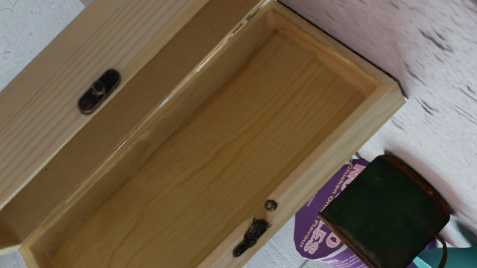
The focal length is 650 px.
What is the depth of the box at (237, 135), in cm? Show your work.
Edge pixels: (151, 156), (347, 111)
True size ≈ 21.5 cm
Size in pixels = √((347 − 151)² + (156 − 111)²) = 201 px
Distance from the camera = focal length × true size / size in pixels = 650 × 21.5 / 201 = 69.5 cm
